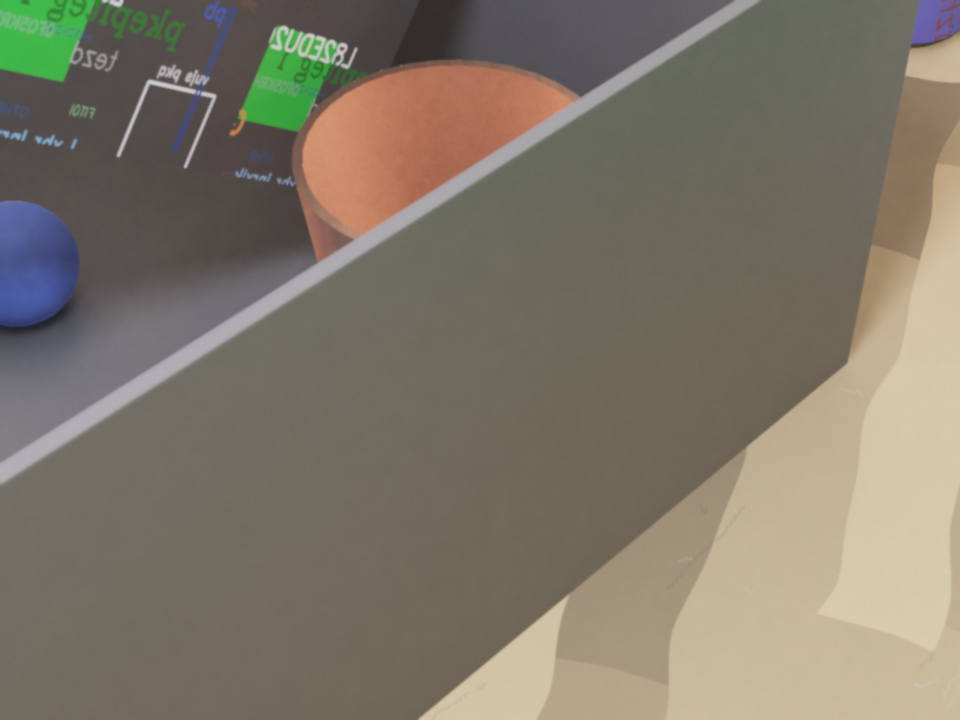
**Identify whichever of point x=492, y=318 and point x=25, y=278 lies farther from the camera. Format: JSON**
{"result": "point x=25, y=278"}

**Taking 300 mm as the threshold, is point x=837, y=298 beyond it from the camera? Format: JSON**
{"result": true}

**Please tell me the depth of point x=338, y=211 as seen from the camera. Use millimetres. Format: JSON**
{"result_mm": 547}

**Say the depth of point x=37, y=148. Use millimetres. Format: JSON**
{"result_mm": 661}

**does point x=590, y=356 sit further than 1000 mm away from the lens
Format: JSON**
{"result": false}

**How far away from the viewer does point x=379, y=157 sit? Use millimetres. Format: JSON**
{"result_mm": 554}

